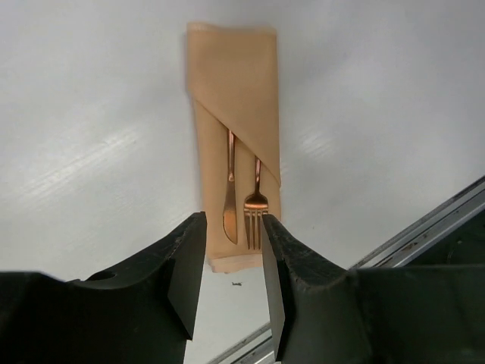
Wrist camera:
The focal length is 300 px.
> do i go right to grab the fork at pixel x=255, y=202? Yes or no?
yes
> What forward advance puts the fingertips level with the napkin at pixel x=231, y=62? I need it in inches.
approx. 7.2 in
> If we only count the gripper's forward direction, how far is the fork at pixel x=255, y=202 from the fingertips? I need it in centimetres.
approx. 10.4 cm
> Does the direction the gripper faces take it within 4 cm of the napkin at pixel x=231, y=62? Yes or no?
yes
